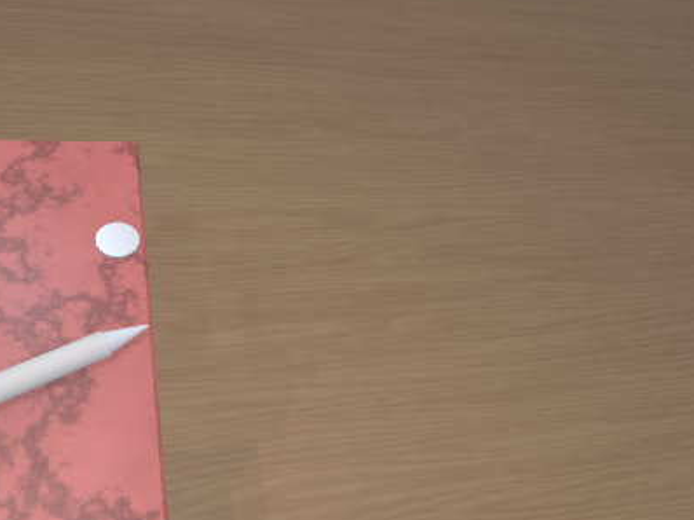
What is the depth value of the marker @ (x=34, y=372)? Measure in m. Answer in JSON.
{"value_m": 0.23}
Where along the depth axis is the coin @ (x=117, y=239), counting from the camera? Measure in m. Answer in JSON.
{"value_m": 0.29}
quick q: the spot at (x=534, y=463) under 2.8 meters from the cam? Answer in JSON.
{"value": true}
How far is the spot at (x=27, y=41) from where the picture was taken? Measure in m. Answer in JSON.
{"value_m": 1.56}
